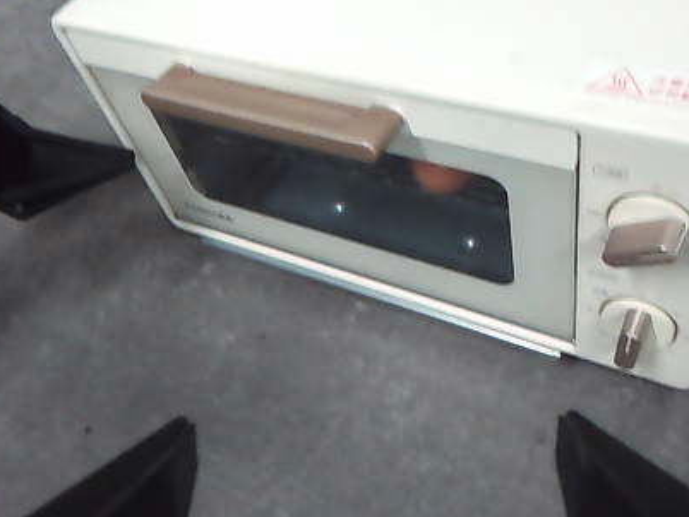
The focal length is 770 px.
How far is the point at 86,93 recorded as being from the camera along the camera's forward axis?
0.729 meters

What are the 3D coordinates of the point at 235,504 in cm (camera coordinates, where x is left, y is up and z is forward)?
(6.2, -14.0, 44.5)

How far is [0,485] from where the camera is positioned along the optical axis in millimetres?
486

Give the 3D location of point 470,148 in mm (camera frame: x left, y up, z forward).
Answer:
(-56, 49, 338)

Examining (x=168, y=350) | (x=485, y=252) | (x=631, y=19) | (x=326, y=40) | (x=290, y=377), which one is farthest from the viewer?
(x=168, y=350)

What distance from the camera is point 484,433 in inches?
17.31

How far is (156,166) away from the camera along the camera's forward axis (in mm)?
510

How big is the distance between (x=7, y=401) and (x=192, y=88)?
273 millimetres

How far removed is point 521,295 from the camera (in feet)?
1.360

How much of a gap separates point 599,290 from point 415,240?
0.108 meters

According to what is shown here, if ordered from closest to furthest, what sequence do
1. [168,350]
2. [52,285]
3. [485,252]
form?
[485,252], [168,350], [52,285]

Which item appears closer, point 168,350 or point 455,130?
point 455,130

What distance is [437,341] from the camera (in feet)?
1.591

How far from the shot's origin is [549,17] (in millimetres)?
337

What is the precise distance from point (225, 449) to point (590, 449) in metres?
0.389

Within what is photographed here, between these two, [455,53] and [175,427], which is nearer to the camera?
[175,427]

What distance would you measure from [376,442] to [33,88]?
20.12 inches

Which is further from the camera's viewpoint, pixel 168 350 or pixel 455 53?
pixel 168 350

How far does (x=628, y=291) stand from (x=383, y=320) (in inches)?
7.12

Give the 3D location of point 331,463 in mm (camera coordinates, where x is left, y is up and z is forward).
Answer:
(7, -119, 449)

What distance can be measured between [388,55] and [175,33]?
116 mm

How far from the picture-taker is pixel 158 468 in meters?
0.104

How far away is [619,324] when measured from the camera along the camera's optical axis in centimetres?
38.1
